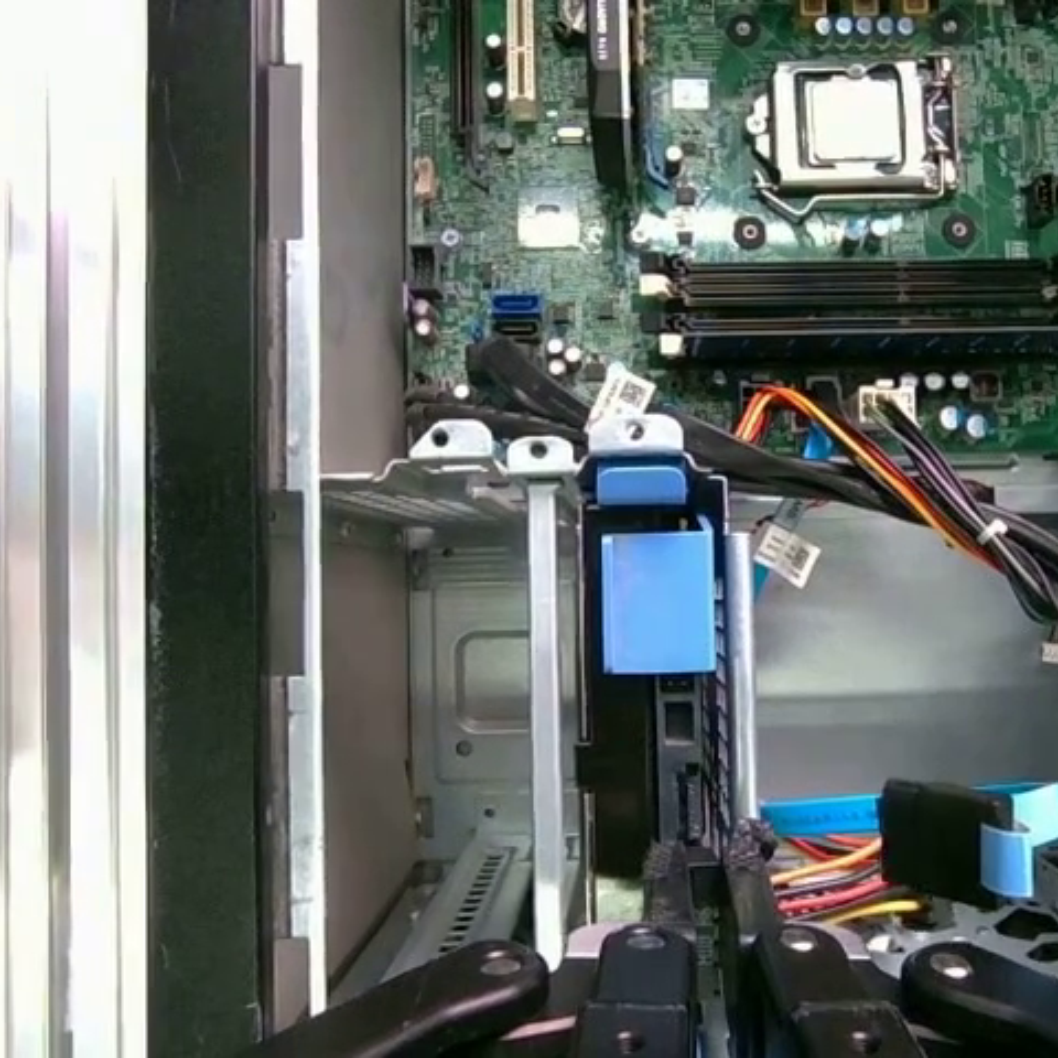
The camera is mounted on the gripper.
The green board at (1019, 76): which way does the processor socket have to move to get there, right or left?
Answer:
Right
is a 20 millimetres opening between the fingers wide enough for the processor socket? Answer yes or no.
Answer:
No
